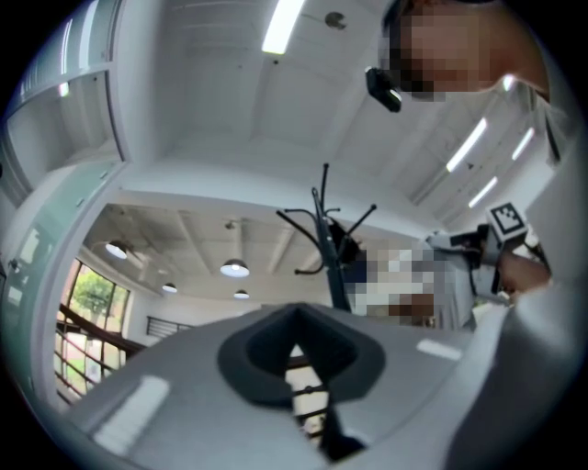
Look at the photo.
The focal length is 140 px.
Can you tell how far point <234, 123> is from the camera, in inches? 65.4 in
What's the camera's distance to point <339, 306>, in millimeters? 350 mm
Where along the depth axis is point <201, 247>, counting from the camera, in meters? 4.043 m
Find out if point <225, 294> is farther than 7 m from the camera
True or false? false
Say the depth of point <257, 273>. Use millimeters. 6219 mm
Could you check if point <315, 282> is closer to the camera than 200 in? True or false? false
